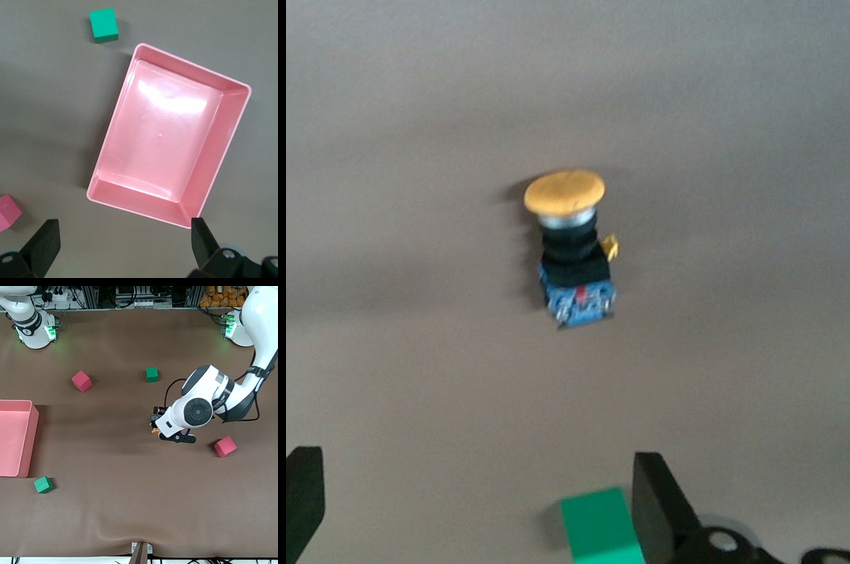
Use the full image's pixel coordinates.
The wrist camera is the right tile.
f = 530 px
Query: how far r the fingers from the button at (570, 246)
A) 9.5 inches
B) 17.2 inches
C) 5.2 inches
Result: C)
